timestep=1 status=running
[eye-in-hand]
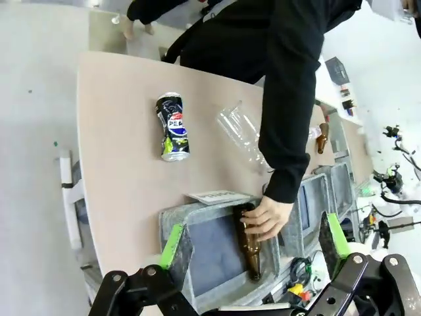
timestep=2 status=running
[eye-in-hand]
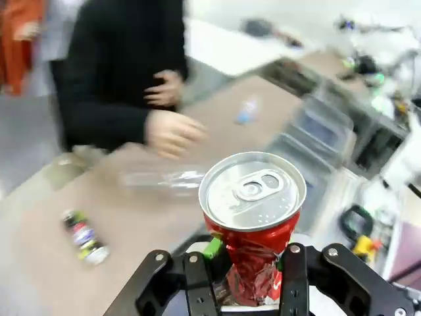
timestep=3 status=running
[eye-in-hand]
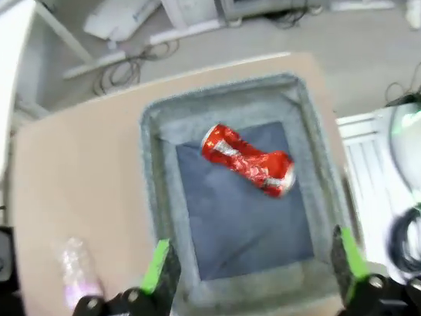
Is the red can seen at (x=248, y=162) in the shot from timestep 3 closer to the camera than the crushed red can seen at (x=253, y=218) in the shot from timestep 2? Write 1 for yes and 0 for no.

0

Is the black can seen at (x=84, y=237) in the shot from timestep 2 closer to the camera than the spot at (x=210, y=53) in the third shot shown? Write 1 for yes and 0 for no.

1

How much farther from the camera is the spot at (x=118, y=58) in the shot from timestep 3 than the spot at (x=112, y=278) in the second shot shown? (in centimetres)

110.7

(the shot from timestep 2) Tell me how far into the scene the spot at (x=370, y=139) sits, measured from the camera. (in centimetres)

175.9

